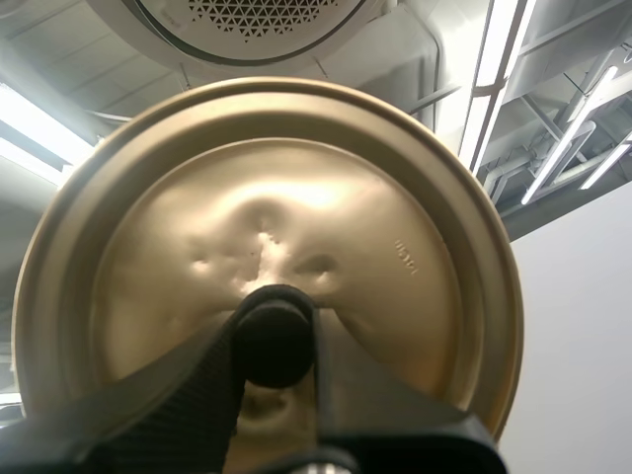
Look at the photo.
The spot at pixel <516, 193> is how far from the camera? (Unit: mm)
5678 mm
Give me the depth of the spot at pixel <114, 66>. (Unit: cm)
205.6 cm
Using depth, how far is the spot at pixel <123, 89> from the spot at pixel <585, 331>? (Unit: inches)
97.5 in
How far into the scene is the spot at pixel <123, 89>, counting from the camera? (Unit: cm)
219.5 cm
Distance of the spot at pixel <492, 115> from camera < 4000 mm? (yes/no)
yes
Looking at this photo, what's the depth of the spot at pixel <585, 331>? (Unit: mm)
412 mm
